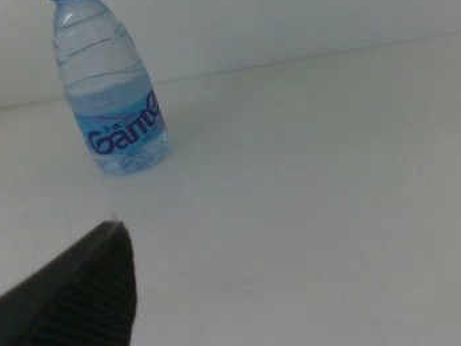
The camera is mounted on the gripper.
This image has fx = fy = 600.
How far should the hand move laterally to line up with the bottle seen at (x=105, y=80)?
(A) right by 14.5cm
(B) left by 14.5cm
(B)
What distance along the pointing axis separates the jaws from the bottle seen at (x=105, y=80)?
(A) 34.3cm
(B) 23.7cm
(A)
